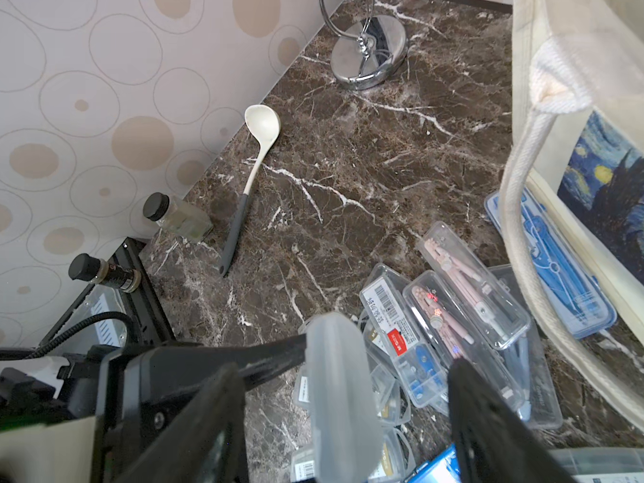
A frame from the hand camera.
What is the projected distance from the fingertips to the blue case at (585, 309) along the approach direction?
A) 16.6 centimetres
B) 9.1 centimetres
Answer: A
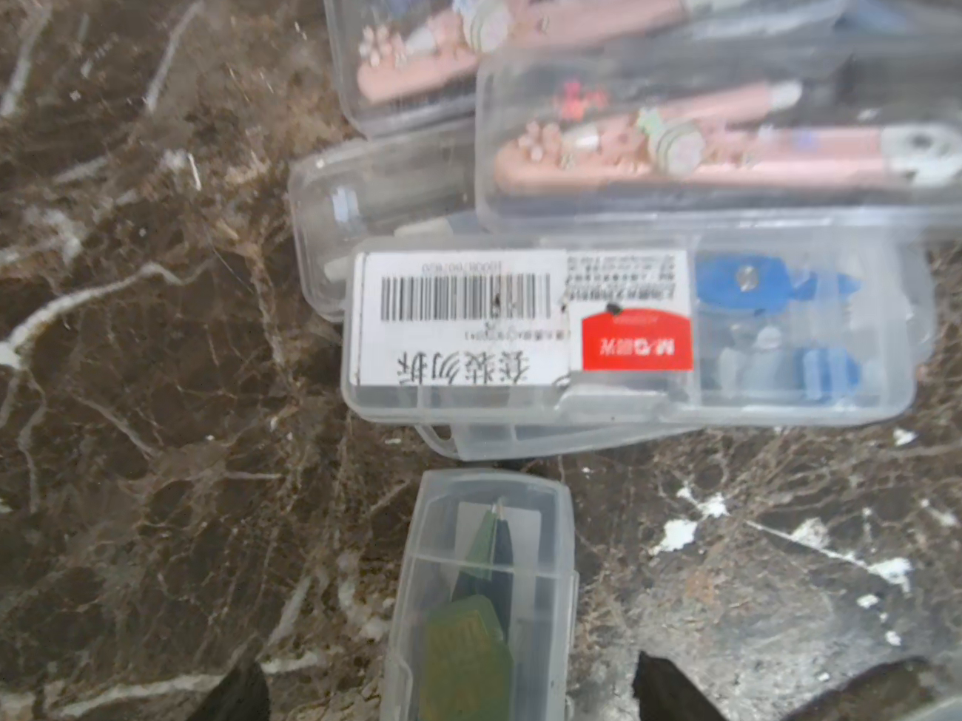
What is the projected distance from the fingertips to the case at (527, 579) along the approach direction?
A) 6.0 centimetres
B) 4.0 centimetres
Answer: B
